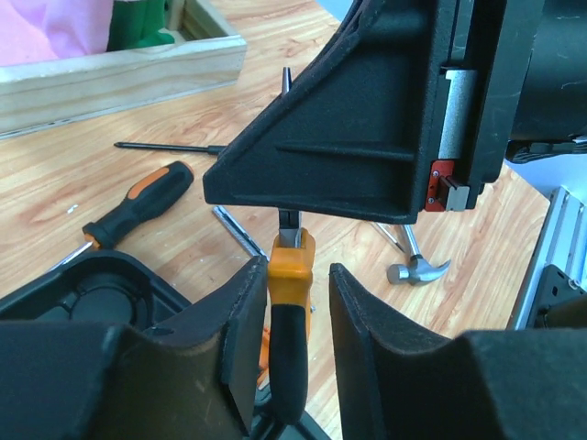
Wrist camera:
### Which direction, right or left, should a viewer glance to move from the hammer at [418, 272] over to the screwdriver at [153, 194] in this picture?
Left.

### Using column numbers that increase to the right, is the column of the hammer at [418, 272] the smaller number compared with the screwdriver at [153, 194]?
No.

